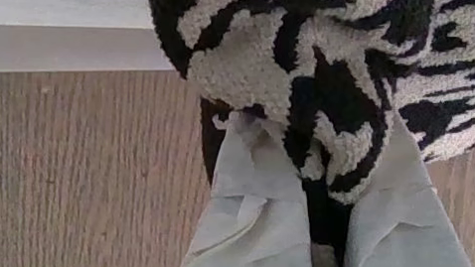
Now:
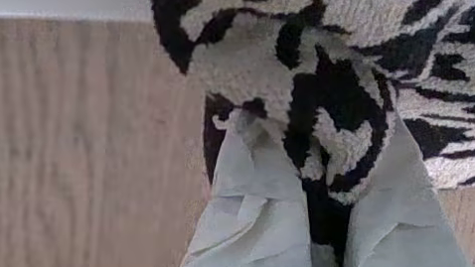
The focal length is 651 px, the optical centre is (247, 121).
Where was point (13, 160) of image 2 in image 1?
out of view
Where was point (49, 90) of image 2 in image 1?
out of view
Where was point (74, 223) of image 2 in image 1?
out of view
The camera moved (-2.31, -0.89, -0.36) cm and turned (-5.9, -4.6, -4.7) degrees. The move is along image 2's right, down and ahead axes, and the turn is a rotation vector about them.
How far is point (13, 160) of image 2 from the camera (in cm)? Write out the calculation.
Same point in image 1: out of view, so can't triangulate
Depth by eye ≈ 25.0 cm
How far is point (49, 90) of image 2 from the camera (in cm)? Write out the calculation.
Same point in image 1: out of view, so can't triangulate
Depth by eye ≈ 24.6 cm
